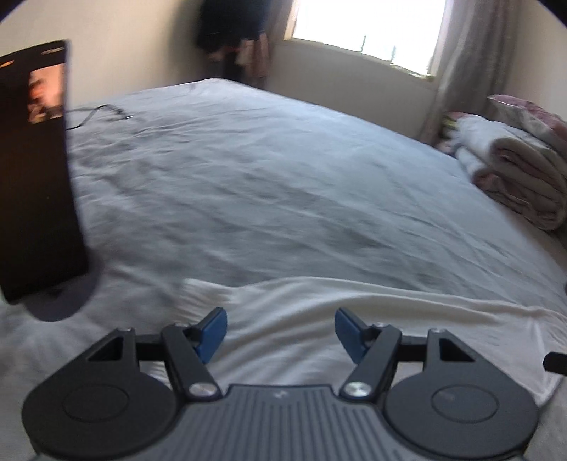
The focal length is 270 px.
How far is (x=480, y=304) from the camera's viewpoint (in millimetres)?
248

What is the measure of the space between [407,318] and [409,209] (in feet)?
0.846

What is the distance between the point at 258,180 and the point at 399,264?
21.5 centimetres

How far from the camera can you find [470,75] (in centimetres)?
143.9

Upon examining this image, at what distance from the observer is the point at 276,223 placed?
0.286 meters

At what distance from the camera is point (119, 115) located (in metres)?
0.543

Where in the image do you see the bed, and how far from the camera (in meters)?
(283, 170), 0.408 meters

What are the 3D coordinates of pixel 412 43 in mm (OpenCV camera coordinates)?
(1234, -1920, 1670)

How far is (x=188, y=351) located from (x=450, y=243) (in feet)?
1.326

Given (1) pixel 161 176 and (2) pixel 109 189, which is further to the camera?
(1) pixel 161 176

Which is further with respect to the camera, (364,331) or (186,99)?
(186,99)

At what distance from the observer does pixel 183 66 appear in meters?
1.776

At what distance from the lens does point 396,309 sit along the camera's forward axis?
220 millimetres

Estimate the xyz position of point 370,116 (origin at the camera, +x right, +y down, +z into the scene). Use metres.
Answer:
(0.817, -1.192, 2.072)

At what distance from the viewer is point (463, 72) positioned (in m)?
1.436

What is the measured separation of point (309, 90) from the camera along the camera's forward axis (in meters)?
2.111

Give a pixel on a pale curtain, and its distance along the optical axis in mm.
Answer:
(457, 71), 1442 mm

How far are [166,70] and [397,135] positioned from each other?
1804 millimetres

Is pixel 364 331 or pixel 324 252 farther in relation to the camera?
pixel 324 252
